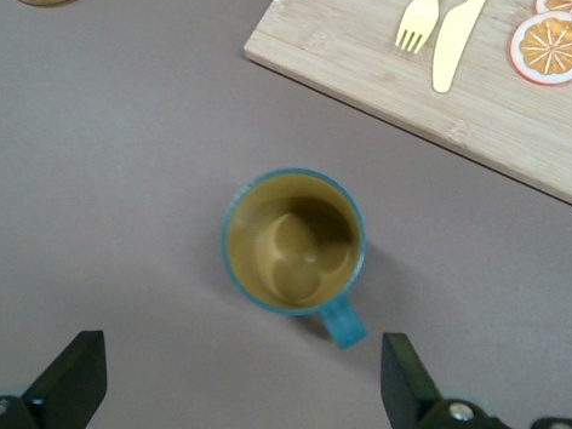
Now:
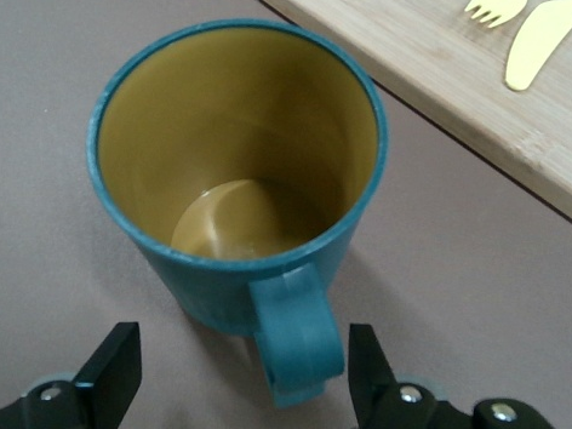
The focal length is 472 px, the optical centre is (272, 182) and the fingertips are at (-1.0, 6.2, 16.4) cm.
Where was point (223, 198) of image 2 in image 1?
[277, 229]
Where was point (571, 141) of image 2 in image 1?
[481, 120]
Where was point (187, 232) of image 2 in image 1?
[263, 259]
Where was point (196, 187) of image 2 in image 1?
[260, 231]
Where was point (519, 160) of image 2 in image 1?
[452, 143]
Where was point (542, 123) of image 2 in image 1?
[461, 112]
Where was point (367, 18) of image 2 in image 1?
[332, 63]
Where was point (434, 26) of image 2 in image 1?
[378, 54]
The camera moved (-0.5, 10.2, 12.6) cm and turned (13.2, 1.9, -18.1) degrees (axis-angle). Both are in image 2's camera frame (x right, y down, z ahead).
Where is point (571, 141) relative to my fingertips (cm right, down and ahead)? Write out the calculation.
Match in image 1: (481, 120)
Lens distortion: small
With the camera's turn undone = (481, 120) rotated by (-13.2, -1.9, 18.1) degrees = (457, 293)
Parallax in y = 293 - 141 = 152 px
Pixels from centre = 293 - 182 = 111 px
Depth = (focal length * move down - pixels from centre * move ahead) / parallax = (472 * 10.2 - 111 * 12.6) / 152 = (4814.4 - 1398.6) / 152 = 3415.8 / 152 = 22.5 cm
Right of the camera = (x - centre x) * depth / focal length = (571 - 272) * 22.5 / 472 = 14.3 cm
Down from the camera = (y - centre y) * depth / focal length = (141 - 182) * 22.5 / 472 = -2.0 cm
Offset = (right, down, depth) - fingertips = (14.3, -2.0, 22.5) - (-1.0, 6.2, 16.4) = (15.3, -8.2, 6.1) cm
Between the fingers? no
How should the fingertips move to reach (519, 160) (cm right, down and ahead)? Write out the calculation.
Match in image 1: (452, 143)
Lens distortion: small
With the camera's turn undone = (452, 143) rotated by (-13.2, -1.9, 18.1) degrees = (424, 307)
Parallax in y = 307 - 160 = 147 px
Pixels from centre = 307 - 182 = 125 px
Depth = (focal length * move down - pixels from centre * move ahead) / parallax = (472 * 10.2 - 125 * 12.6) / 147 = (4814.4 - 1575) / 147 = 3239.4 / 147 = 22.0 cm
Right of the camera = (x - centre x) * depth / focal length = (519 - 272) * 22.0 / 472 = 11.5 cm
Down from the camera = (y - centre y) * depth / focal length = (160 - 182) * 22.0 / 472 = -1.0 cm
Offset = (right, down, depth) - fingertips = (11.5, -1.0, 22.0) - (-1.0, 6.2, 16.4) = (12.5, -7.2, 5.6) cm
Between the fingers? no
